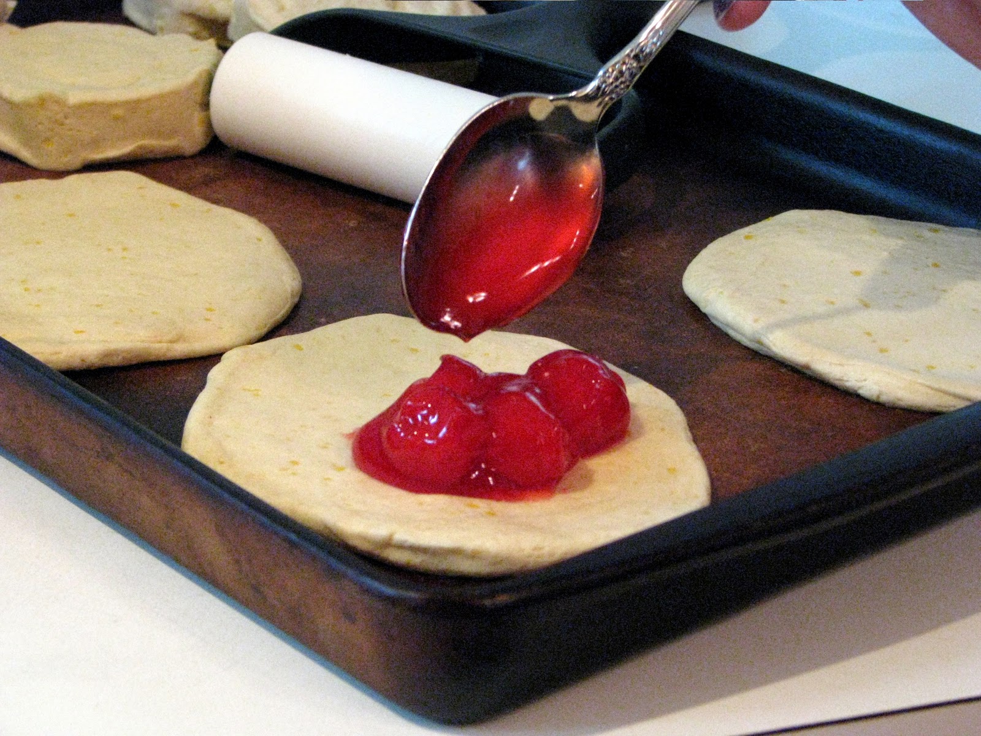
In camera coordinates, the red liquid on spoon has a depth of 338 mm.
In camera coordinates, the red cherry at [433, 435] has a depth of 308 mm.
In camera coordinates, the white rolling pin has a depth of 447 mm.
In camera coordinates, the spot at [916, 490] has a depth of 307 mm.
